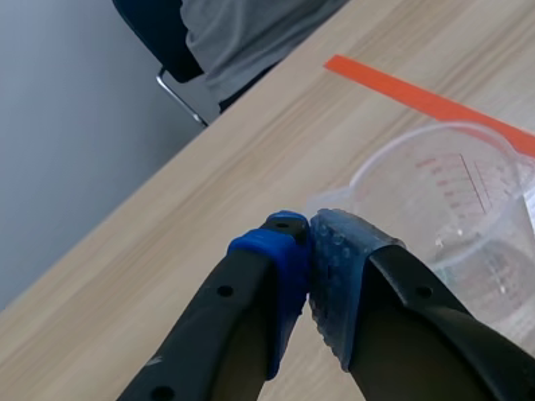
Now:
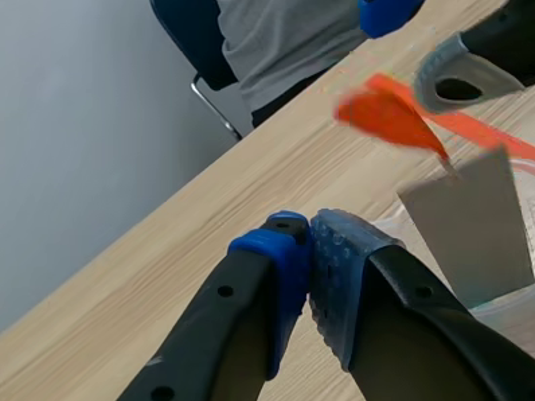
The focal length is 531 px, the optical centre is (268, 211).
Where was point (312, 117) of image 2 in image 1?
[276, 100]
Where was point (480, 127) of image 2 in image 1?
[434, 99]
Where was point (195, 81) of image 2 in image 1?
[160, 74]
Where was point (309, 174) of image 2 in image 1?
[274, 155]
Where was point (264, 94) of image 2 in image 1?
[229, 84]
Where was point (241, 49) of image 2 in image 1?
[204, 39]
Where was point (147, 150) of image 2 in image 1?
[117, 145]
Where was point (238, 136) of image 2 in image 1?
[206, 125]
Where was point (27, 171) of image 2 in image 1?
out of view
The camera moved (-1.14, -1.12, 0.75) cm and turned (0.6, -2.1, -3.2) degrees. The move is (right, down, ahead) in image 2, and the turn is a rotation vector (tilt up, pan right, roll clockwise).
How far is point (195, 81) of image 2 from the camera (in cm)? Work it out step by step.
Match in image 1: (160, 74)
Lens distortion: small
Without the rotation = (160, 74) rotated by (-0.6, 2.1, 3.2) degrees = (188, 76)
Disparity in x = 188 - 195 = -7 px, too small to triangulate
Depth by eye ≈ 96.4 cm
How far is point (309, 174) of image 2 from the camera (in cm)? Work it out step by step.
Match in image 1: (274, 155)
Lens distortion: small
Without the rotation = (274, 155) rotated by (-0.6, 2.1, 3.2) degrees = (296, 162)
Disparity in x = 296 - 309 = -13 px
Pixels from centre = 296 - 268 = 28 px
Depth = (focal length × move right - pixels from centre × move ahead) / disparity = (531 × (-1.14) - 28 × 0.75) / (-13) = (-605.34 - 21) / (-13) = -626.34 / (-13) = 48.2 cm
